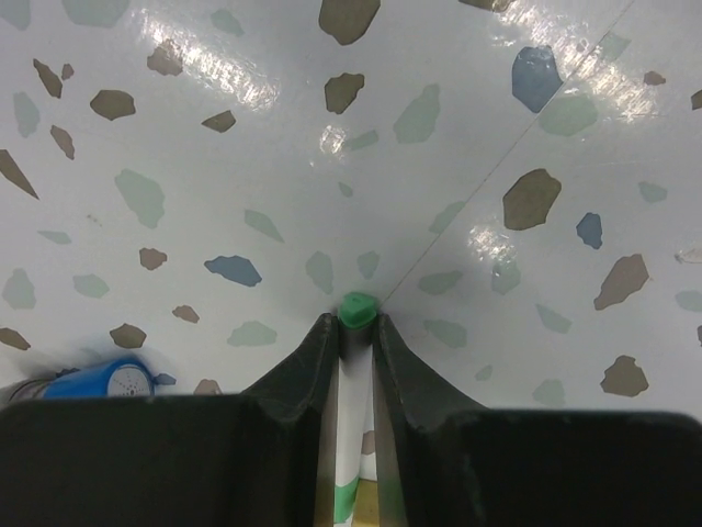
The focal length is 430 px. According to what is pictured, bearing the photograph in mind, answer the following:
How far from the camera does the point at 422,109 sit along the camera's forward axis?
114 mm

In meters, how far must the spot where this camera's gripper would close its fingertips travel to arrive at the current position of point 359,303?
0.009

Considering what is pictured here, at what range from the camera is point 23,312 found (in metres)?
0.172

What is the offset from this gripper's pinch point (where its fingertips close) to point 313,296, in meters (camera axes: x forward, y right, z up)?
(0.000, -0.015, 0.009)

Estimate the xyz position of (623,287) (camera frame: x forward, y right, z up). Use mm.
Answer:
(133, 82, -5)

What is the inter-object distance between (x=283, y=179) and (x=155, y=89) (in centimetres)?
4.3

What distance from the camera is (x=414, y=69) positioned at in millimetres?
110

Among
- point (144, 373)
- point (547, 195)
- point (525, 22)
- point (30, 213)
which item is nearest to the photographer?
point (525, 22)

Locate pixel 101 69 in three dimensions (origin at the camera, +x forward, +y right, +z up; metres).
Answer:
(0.120, -0.073, 0.056)

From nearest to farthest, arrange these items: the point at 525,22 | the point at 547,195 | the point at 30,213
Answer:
the point at 525,22, the point at 547,195, the point at 30,213

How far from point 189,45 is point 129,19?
0.054 feet

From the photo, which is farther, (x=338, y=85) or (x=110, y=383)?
(x=110, y=383)

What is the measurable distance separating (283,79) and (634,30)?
8.6cm

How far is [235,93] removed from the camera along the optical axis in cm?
11.8

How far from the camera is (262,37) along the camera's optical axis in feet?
0.362

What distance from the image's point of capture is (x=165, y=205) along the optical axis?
0.457ft

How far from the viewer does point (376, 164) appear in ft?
0.404

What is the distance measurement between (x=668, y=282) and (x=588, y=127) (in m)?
0.057

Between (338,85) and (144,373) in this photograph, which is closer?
(338,85)

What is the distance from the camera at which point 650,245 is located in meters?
0.125

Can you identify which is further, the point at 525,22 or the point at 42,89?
the point at 42,89

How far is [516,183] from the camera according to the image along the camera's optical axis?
0.121 m

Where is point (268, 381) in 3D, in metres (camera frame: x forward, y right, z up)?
(0.087, -0.018, -0.022)

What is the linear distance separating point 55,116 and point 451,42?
11.7 centimetres

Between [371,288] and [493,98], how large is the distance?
6.8 centimetres

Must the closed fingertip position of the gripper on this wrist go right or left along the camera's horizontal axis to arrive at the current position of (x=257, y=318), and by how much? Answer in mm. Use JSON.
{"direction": "left", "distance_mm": 36}

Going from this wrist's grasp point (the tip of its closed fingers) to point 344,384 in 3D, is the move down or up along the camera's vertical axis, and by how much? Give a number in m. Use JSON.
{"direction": "down", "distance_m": 0.025}
